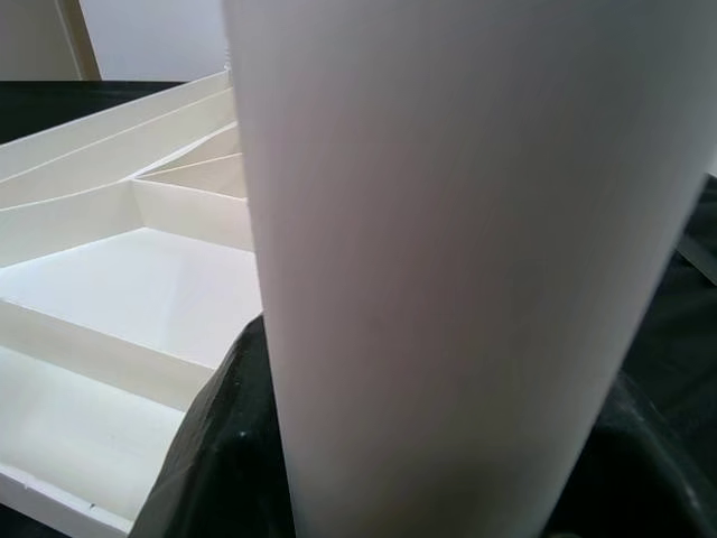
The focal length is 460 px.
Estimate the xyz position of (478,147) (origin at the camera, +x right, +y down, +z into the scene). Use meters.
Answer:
(0.012, -0.011, 0.044)

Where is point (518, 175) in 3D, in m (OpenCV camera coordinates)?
(0.016, -0.009, 0.044)

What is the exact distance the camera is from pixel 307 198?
0.051 metres

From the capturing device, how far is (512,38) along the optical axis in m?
0.039

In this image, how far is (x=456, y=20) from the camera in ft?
0.130

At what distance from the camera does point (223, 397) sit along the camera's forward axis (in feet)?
0.204

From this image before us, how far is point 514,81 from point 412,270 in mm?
21

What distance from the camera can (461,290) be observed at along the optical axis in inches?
1.99

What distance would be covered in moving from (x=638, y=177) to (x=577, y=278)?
0.039 ft

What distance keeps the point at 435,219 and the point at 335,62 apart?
0.018m

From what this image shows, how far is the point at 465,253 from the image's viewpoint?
0.049m

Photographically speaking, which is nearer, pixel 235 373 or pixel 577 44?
pixel 577 44

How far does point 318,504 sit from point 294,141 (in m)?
0.046

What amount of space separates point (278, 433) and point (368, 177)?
0.115 ft

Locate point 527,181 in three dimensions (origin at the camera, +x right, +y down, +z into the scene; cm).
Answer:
(1.7, -0.8, 4.5)

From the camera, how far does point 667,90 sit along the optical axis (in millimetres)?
42

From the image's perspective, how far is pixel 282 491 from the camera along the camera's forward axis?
0.061 meters

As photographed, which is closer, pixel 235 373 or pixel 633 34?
pixel 633 34

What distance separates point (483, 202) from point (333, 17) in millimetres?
23

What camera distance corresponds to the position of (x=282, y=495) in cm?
6.1

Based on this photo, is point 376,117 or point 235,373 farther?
point 235,373
